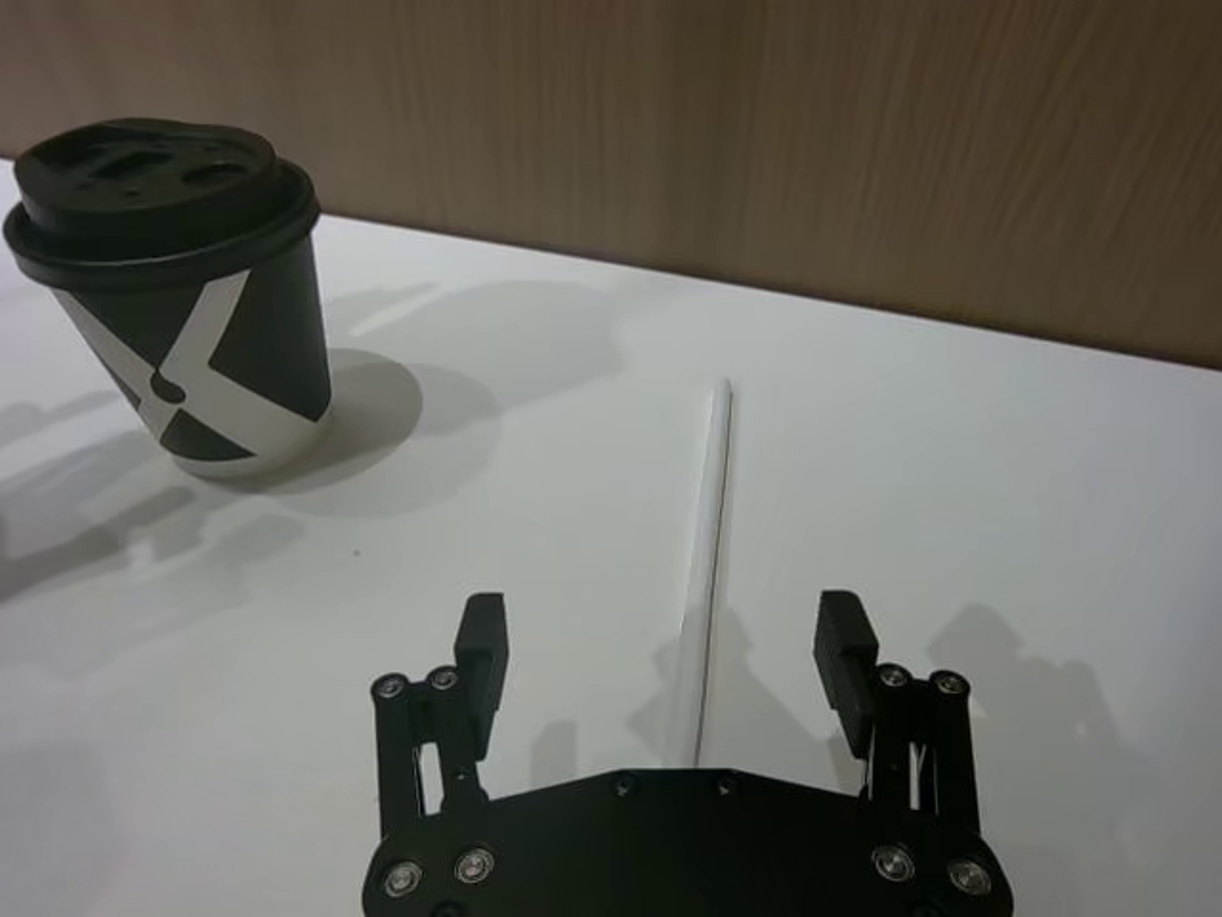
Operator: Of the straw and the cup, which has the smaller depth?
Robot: cup
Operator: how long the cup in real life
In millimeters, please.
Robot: 117
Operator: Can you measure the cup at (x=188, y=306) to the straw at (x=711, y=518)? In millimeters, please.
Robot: 184
